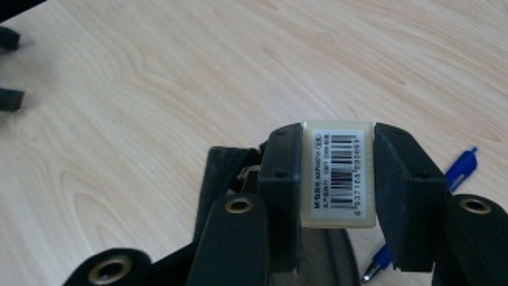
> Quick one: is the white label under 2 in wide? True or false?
True.
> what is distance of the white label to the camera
The depth is 4.4 in.
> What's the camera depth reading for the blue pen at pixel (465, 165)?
I'd say 10.7 in.
